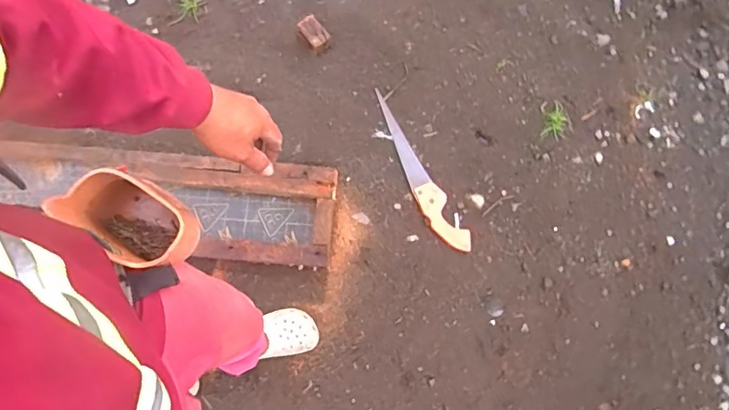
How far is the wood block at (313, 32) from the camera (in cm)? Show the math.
Endpoints: (301, 19), (325, 47)
Physical size ≈ 10.0 cm
Size in pixels = √((325 − 301)² + (47 − 19)²) = 37 px
Focal length ≈ 490 px
Distance from the camera = focal length × physical size / size in pixels = 490 × 10.0 / 37 = 132.4 cm
